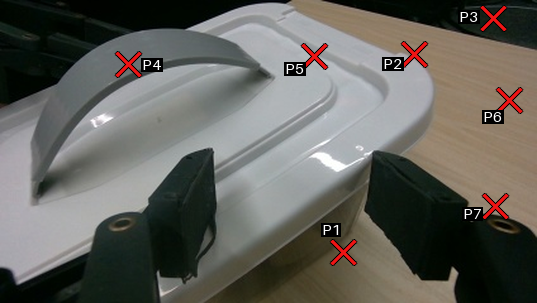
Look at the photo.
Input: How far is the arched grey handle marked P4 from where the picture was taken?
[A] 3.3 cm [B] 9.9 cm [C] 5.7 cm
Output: [B] 9.9 cm
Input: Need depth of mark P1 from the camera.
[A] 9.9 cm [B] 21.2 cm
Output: [B] 21.2 cm
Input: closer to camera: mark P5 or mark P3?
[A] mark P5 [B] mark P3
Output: [A] mark P5
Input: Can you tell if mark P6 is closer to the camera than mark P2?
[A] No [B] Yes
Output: [B] Yes
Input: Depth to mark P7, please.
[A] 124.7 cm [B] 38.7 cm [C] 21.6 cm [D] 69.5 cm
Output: [C] 21.6 cm
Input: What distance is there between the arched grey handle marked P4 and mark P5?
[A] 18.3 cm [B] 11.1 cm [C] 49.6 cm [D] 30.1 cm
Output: [B] 11.1 cm
